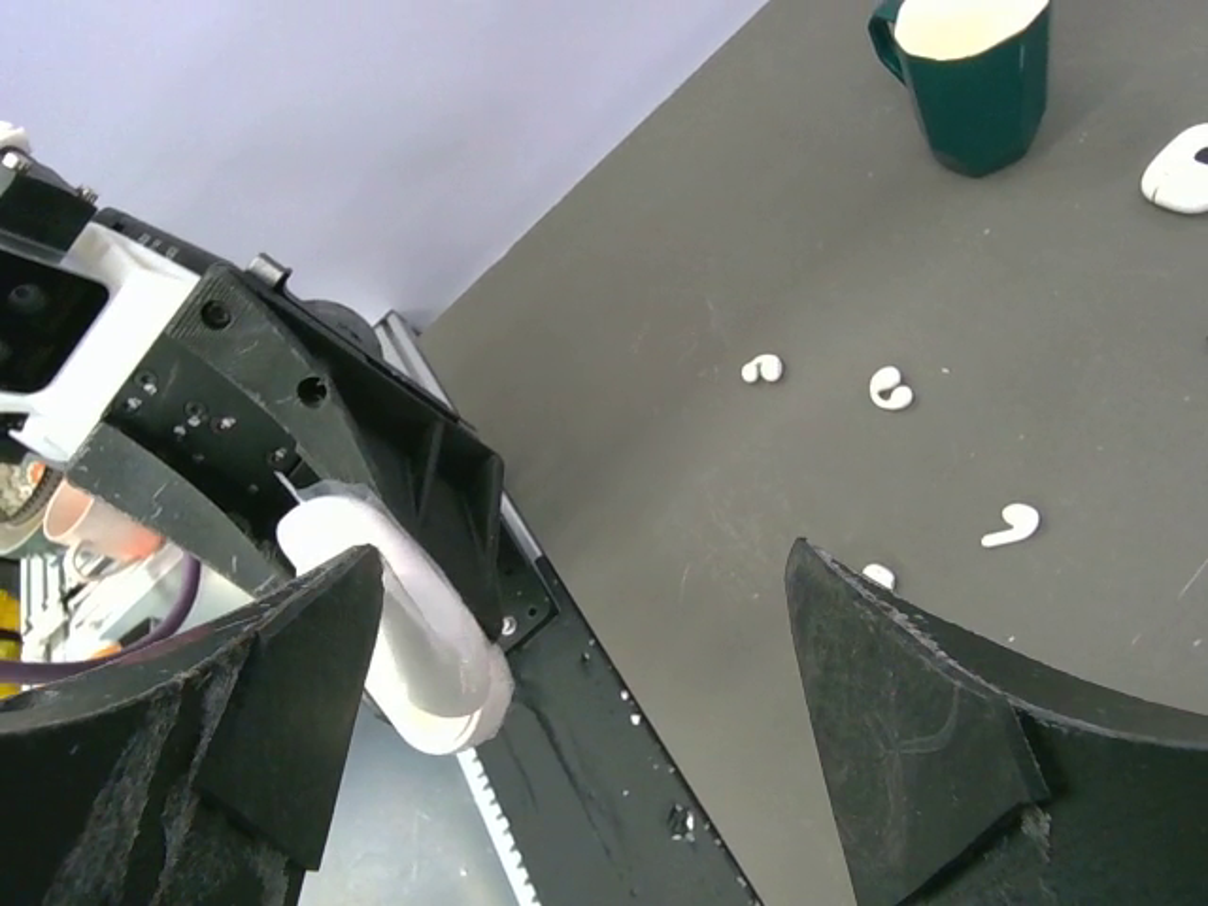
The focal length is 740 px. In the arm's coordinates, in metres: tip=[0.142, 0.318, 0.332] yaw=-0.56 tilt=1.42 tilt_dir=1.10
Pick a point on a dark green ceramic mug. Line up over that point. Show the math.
Dark green ceramic mug: at (978, 95)
Going straight down, the gripper lands at: (864, 761)
Error right in the image: about 0.144 m
Error up in the image: about 0.351 m
Image right, in the arm's axes = (cos(yaw), sin(yaw)) = (cos(-0.56), sin(-0.56)) = (0.847, -0.531)
Image up, in the arm's axes = (-sin(yaw), cos(yaw)) = (0.531, 0.847)
Move = error right * image right + error up * image up = 0.144 * (0.847, -0.531) + 0.351 * (0.531, 0.847) = (0.308, 0.221) m
Target = tip + move = (0.142, 0.318) + (0.308, 0.221) = (0.450, 0.539) m
Length of the move = sqrt(0.308^2 + 0.221^2) = 0.379 m
Lined up already (within 0.02 m)? 0.379 >= 0.02, so no
